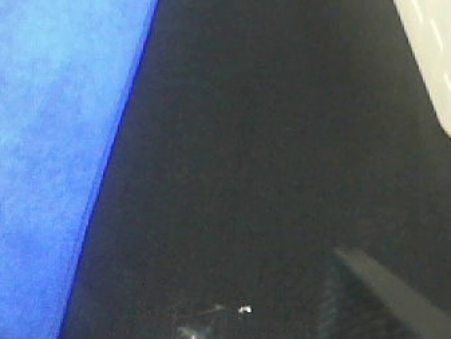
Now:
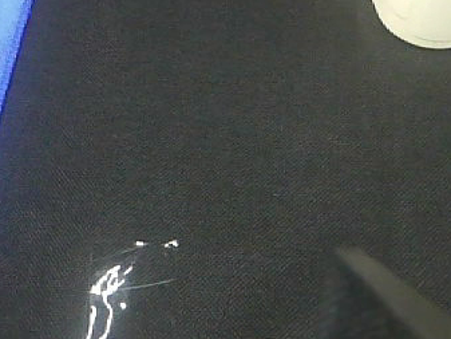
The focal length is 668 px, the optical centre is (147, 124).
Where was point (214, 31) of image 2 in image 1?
[289, 123]
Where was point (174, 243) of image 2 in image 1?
[248, 309]
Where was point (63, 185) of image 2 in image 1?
[153, 249]
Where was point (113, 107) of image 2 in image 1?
[198, 184]
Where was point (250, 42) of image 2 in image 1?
[321, 135]
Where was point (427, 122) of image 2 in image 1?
out of view
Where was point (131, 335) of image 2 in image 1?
out of view
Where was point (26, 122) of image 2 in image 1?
[122, 191]
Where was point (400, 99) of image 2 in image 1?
out of view
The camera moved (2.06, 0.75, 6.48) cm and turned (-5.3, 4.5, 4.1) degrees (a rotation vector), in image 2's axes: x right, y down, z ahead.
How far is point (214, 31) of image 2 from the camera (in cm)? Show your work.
In image 1: (289, 123)
Lens distortion: small
Without the rotation = (289, 123) rotated by (5.3, -4.5, -4.1) degrees = (233, 53)
Shift in y = 53 − 31 = 22 px
Pixels from centre = 53 − 124 = -71 px
Depth = (focal length × move down − pixels from centre × move ahead) ÷ shift = (668 × 0.75 − (-71) × 6.48) ÷ 22 = (501 − (-460.08)) ÷ 22 = 961.08 ÷ 22 = 43.7 cm
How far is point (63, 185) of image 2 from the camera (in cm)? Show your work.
In image 1: (153, 249)
Lens distortion: small
Without the rotation = (153, 249) rotated by (5.3, -4.5, -4.1) degrees = (107, 187)
Shift in x = 107 − 63 = 44 px
Pixels from centre = 107 − 147 = -40 px
Depth = (focal length × move right − pixels from centre × move ahead) ÷ shift = (668 × 2.06 − (-40) × 6.48) ÷ 44 = (1376.08 − (-259.2)) ÷ 44 = 1635.28 ÷ 44 = 37.2 cm
